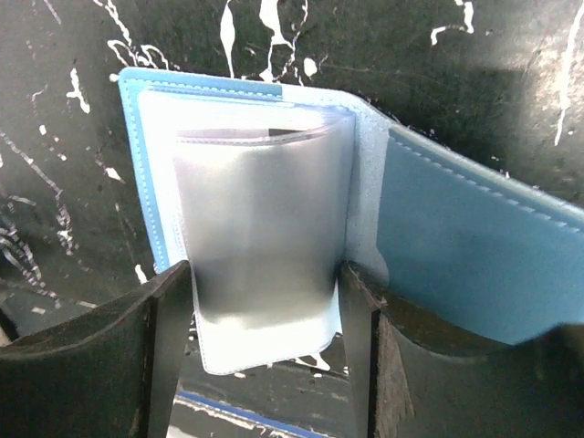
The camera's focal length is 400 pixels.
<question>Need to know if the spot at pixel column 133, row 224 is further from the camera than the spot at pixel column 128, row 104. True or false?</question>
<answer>true</answer>
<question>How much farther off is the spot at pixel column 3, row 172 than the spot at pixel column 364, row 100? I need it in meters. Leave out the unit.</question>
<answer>0.072</answer>
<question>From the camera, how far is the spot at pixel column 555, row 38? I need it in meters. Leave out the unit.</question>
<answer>0.096</answer>
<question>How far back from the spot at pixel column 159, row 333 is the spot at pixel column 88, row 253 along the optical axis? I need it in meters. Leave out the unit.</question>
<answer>0.102</answer>
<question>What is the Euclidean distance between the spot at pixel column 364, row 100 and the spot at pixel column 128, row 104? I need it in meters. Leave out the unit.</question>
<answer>0.084</answer>
